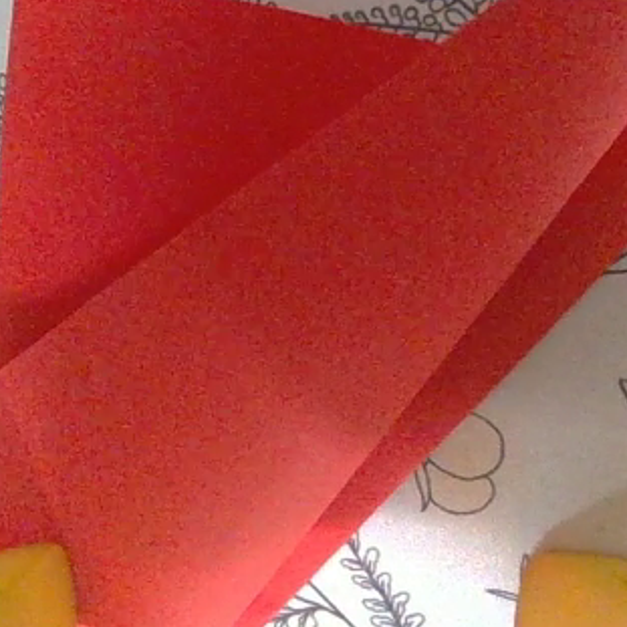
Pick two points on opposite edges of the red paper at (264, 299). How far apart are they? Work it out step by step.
Actual size ≈ 6.7 cm
Opposite edges: (10, 58), (425, 452)
Size in pixels = √((425 - 10)² + (452 - 58)²) = 572 px
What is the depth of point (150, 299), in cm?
8.5
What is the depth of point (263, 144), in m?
0.085
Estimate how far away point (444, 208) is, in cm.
7.3
